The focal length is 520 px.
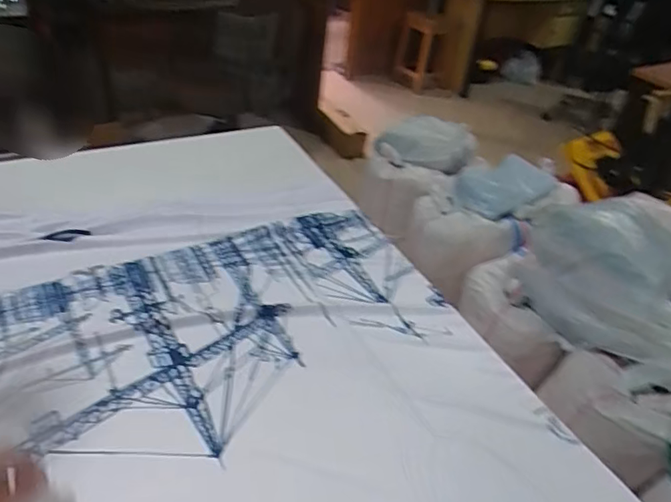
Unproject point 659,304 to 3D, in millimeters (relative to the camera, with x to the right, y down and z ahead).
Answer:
(664, 109, 1067)

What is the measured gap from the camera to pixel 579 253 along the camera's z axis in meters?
1.178

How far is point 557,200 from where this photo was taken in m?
1.548

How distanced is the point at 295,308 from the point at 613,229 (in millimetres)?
737

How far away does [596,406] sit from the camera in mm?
1051

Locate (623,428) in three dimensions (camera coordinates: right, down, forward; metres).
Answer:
(0.555, 0.344, 1.007)

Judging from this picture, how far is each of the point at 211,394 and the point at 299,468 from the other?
16.5cm

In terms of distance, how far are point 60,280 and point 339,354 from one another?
483mm

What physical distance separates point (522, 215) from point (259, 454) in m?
1.076

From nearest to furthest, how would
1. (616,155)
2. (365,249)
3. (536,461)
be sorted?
1. (536,461)
2. (365,249)
3. (616,155)

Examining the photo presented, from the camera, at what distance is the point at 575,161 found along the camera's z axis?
8.147 feet

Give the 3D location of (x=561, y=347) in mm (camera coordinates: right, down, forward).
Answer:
(530, 226, 1222)

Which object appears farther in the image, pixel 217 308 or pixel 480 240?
pixel 480 240

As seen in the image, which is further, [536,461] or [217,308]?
[217,308]

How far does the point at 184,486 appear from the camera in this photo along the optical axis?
0.620m

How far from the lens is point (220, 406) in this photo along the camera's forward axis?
71.6 centimetres

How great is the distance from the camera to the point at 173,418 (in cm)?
69.1

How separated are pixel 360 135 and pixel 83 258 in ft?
6.330

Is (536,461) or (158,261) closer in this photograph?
(536,461)

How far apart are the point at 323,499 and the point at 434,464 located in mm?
148

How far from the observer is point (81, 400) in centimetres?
70.1

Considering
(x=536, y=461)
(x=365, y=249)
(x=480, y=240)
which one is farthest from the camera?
(x=480, y=240)

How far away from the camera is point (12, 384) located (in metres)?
0.707
